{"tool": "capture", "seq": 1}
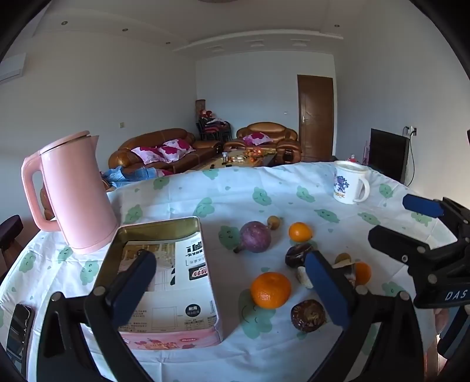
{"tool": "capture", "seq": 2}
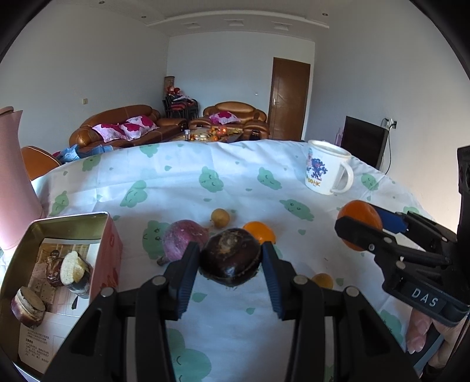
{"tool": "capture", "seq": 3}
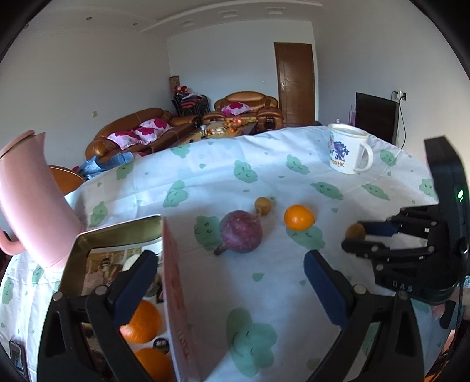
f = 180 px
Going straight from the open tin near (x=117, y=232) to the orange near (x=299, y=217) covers 0.24 m.
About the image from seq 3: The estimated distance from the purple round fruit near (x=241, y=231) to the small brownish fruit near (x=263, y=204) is 0.08 m.
